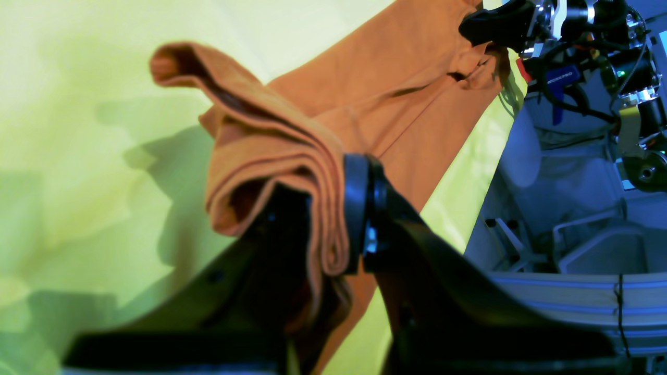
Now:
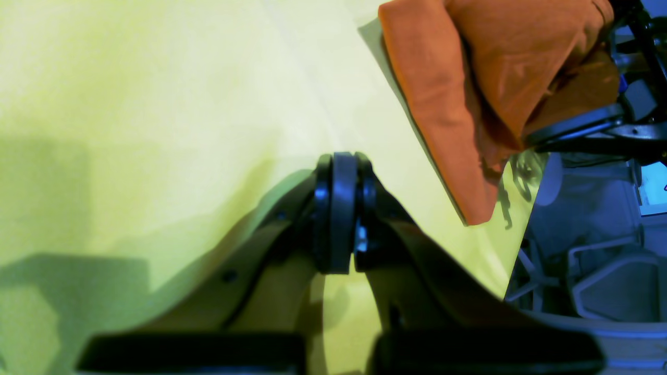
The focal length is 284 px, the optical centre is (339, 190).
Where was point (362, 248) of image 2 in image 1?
on the gripper
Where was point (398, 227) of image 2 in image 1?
on the gripper
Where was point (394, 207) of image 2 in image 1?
on the gripper
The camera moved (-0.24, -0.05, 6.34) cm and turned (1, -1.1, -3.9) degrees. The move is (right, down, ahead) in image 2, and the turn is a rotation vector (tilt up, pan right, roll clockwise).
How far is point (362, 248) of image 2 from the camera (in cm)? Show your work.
Match in image 1: it moves with the camera, so can't triangulate
Depth by eye ≈ 9.9 cm
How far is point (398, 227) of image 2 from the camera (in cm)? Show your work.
Match in image 1: it moves with the camera, so can't triangulate
Depth by eye ≈ 8.2 cm
